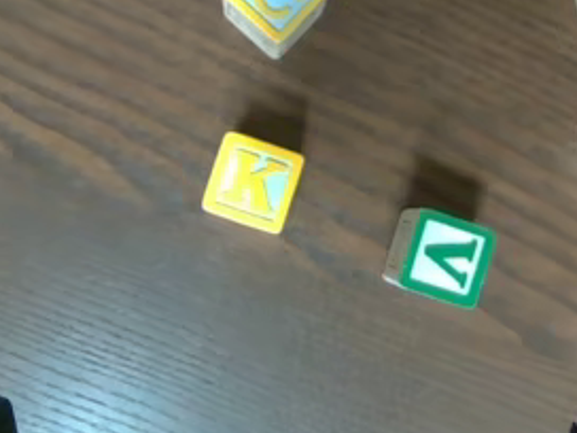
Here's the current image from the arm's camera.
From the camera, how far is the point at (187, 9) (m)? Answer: approx. 0.276 m
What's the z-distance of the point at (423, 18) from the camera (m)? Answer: approx. 0.282 m
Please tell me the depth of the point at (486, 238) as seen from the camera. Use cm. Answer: approx. 25.2 cm
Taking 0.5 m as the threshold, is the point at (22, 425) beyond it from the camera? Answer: no
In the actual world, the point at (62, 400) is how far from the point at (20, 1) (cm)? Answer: approx. 16.0 cm
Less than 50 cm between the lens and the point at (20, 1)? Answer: yes
